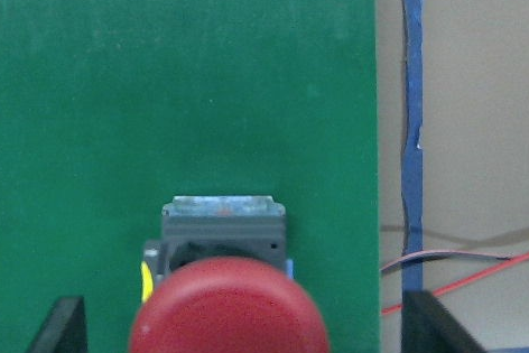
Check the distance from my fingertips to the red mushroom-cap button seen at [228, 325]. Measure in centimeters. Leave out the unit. 3.0
